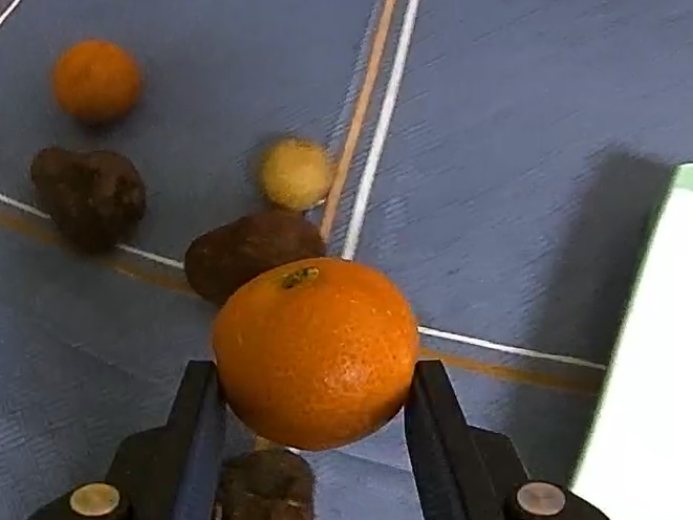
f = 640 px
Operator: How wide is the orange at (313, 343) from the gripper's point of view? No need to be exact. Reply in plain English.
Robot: Just about 3 cm.
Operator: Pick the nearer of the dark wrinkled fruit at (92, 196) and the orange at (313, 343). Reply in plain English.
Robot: The closer one is the orange.
